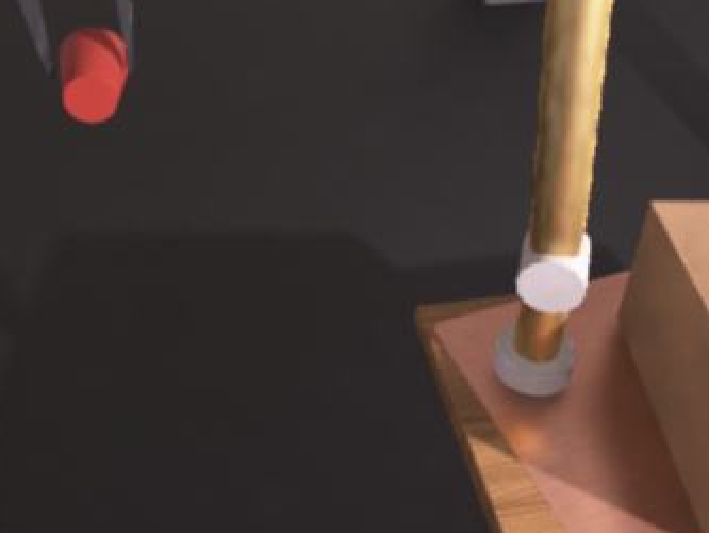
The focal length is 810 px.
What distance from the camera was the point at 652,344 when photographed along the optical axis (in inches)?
34.58

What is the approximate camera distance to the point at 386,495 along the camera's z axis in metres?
1.545

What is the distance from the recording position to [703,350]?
76.1 centimetres

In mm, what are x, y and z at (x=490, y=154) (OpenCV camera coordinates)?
(407, -336, 2426)

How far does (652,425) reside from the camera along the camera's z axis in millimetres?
865

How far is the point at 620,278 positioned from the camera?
1036 mm

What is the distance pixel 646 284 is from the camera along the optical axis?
89.1cm

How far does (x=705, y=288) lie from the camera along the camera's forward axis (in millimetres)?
951

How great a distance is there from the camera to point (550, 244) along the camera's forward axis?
0.775 metres

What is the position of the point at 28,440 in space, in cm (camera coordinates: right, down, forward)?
(-65.2, 34.6, 161.5)

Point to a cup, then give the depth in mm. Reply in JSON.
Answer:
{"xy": [92, 73], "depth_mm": 787}
